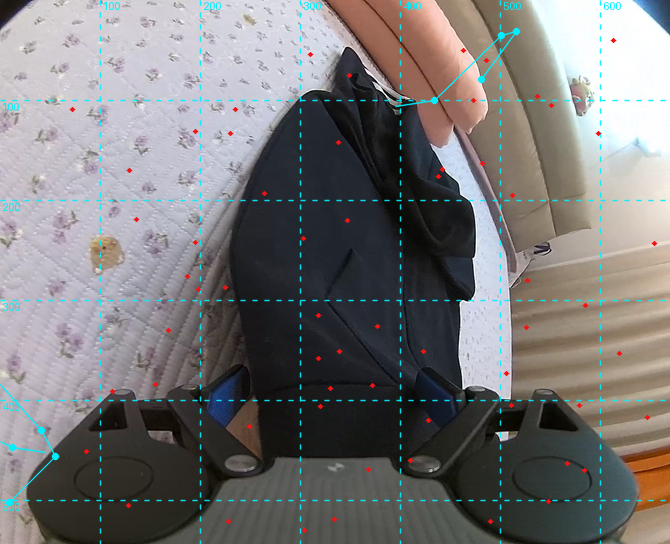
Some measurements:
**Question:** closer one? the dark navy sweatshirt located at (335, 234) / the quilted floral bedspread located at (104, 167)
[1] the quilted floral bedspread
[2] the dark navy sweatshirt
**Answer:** 1

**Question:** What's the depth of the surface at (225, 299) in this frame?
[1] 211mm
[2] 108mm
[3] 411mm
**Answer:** 1

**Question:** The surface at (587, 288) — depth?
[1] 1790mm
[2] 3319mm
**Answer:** 1

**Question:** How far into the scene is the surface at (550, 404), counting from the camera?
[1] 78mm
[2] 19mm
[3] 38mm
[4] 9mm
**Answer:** 1

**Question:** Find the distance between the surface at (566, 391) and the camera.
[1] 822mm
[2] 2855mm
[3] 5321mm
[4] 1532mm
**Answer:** 4

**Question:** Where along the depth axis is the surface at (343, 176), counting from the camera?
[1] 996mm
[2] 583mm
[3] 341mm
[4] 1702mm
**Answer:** 3

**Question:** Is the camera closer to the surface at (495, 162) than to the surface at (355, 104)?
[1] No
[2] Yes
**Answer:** 1

